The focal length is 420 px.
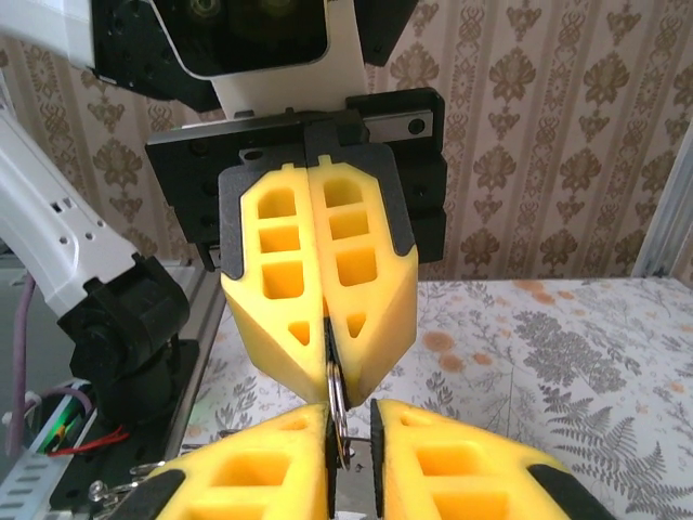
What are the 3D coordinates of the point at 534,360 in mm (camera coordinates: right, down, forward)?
(217, 118, 493)

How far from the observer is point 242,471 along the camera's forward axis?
0.07 m

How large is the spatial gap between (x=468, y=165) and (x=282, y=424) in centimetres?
63.6

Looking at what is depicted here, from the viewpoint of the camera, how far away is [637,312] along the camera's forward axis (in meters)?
0.59

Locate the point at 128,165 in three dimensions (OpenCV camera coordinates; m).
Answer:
(-0.323, -0.138, 0.612)

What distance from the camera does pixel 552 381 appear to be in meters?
0.46

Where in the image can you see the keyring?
(339, 395)

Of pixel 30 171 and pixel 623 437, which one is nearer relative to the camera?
pixel 30 171

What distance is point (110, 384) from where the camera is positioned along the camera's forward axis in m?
0.34

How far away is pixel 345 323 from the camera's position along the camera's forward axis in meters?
0.10

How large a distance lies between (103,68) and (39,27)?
0.147 ft

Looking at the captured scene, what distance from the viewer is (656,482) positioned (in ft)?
1.17

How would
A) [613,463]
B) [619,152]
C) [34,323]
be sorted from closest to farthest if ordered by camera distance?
[613,463], [34,323], [619,152]

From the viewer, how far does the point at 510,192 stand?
68.2 centimetres

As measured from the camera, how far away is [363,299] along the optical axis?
10.3 centimetres

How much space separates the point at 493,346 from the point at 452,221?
0.25 meters

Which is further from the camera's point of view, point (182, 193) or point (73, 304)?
point (73, 304)

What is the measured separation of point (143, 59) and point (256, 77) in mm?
108
